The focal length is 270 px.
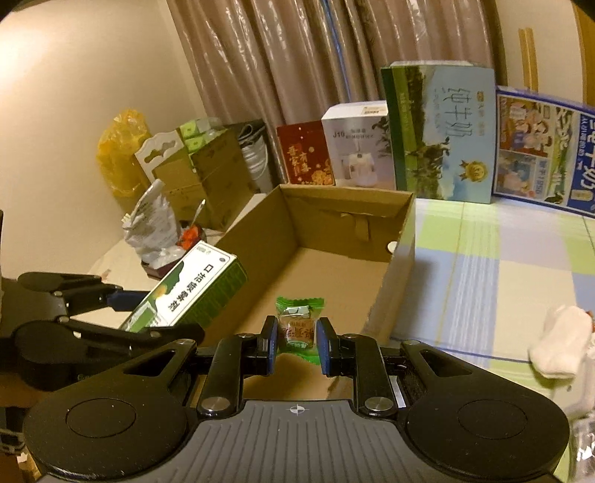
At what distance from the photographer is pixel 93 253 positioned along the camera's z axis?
1319 mm

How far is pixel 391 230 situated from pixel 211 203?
3.171ft

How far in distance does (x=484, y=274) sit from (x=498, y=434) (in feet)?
1.289

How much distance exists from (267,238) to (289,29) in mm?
1364

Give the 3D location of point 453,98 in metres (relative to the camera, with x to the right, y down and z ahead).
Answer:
(0.263, -0.267, 0.357)

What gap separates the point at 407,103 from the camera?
15.93 inches

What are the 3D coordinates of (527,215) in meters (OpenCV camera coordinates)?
(0.452, -0.081, 0.402)

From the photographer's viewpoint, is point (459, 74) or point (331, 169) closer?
point (459, 74)

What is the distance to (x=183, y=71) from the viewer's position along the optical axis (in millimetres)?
1517

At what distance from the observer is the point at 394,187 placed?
21.29 inches

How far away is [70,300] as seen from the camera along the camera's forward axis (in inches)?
6.01

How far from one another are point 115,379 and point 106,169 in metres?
1.607

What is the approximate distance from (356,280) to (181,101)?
1.877m

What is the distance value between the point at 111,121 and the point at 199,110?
0.684 meters

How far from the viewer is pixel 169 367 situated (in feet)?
0.232

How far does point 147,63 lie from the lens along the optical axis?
4.186 ft

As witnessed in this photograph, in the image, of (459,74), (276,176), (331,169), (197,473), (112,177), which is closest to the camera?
(197,473)

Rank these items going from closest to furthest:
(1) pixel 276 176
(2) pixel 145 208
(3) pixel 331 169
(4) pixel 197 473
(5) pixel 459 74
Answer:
(4) pixel 197 473 → (5) pixel 459 74 → (3) pixel 331 169 → (2) pixel 145 208 → (1) pixel 276 176

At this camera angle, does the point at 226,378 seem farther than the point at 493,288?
No

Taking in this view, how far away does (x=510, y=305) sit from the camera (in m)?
0.297

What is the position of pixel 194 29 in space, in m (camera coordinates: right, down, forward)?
(-0.676, -1.508, 1.286)

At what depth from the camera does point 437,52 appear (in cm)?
89.4

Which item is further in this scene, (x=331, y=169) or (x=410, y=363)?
(x=331, y=169)
